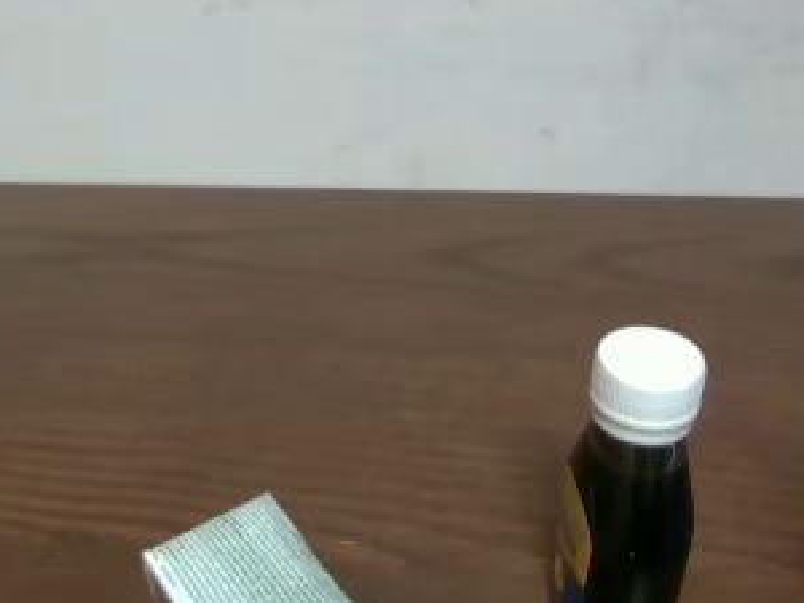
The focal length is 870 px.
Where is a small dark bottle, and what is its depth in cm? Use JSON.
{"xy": [625, 505], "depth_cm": 24.2}
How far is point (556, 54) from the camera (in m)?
0.55
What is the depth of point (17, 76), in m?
0.60
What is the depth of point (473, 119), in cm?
57.7
